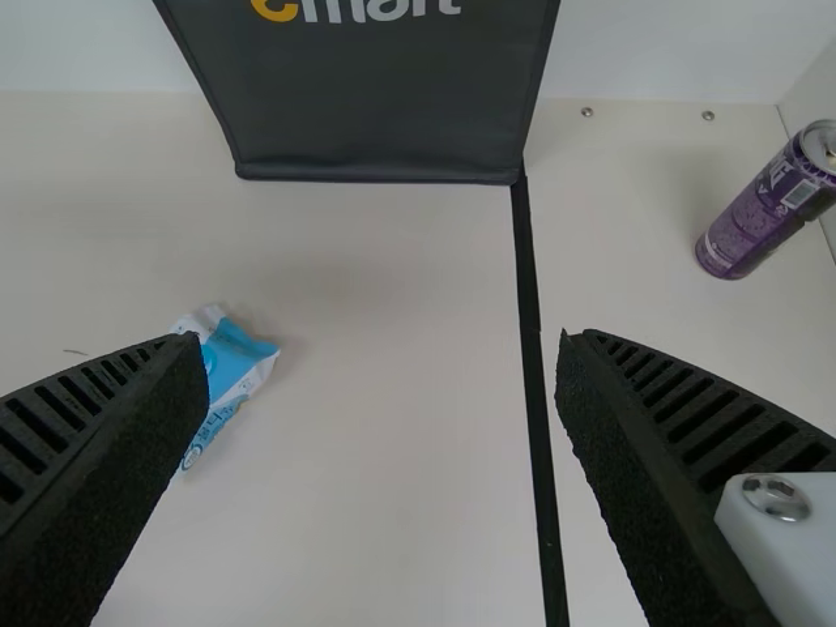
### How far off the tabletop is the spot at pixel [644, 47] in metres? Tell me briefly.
It's 0.068 m up.

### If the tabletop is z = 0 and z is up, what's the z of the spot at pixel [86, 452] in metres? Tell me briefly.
It's 0.355 m up.

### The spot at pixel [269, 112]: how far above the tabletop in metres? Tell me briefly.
Its height is 0.086 m.

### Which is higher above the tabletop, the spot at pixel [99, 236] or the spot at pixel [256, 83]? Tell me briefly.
The spot at pixel [256, 83] is higher.

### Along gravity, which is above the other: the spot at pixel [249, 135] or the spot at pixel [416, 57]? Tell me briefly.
It's the spot at pixel [416, 57].

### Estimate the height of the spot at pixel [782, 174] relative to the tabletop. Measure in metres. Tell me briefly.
Its height is 0.130 m.

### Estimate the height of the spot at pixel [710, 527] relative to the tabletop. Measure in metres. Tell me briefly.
It's 0.364 m up.

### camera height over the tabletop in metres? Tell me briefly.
It's 0.432 m up.

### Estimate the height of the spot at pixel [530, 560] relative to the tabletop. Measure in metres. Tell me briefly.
It's 0.000 m up.

